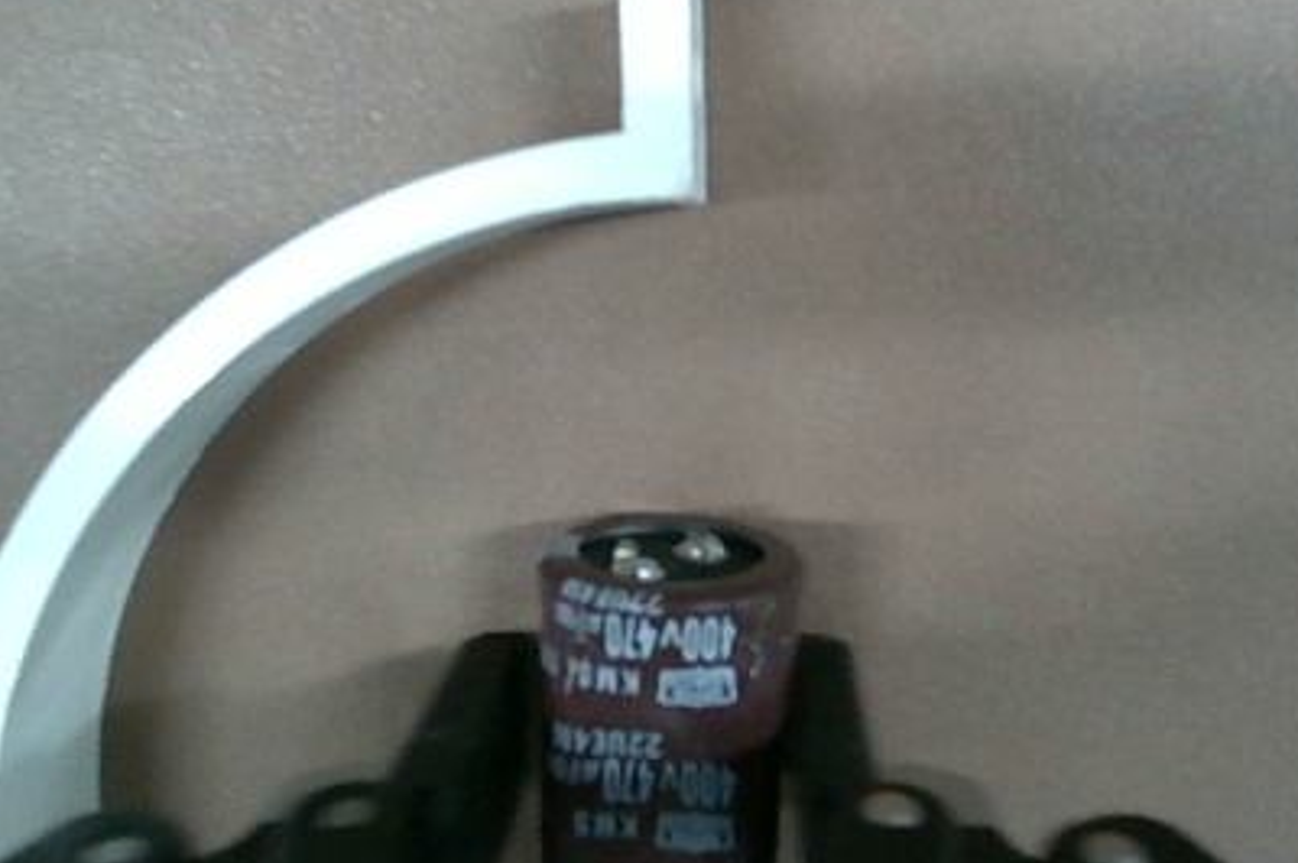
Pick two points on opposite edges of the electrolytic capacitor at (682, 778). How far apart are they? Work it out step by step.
Physical span ~ 2.5 cm
Edge pixels: (542, 778), (775, 779)
Apparent span = sqrt((775 - 542)**2 + (779 - 778)**2) = 233 px
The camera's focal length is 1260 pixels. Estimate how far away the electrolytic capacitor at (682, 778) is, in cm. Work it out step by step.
Distance = focal length * physical span / apparent span = 1260 * 2.5 / 233 = 13.5 cm
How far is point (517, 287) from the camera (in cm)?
15.3
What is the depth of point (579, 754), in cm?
13.2
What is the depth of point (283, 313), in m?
0.128
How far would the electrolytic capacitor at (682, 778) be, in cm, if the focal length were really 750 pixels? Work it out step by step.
Distance = focal length * physical span / apparent span = 750 * 2.5 / 233 = 8.0 cm
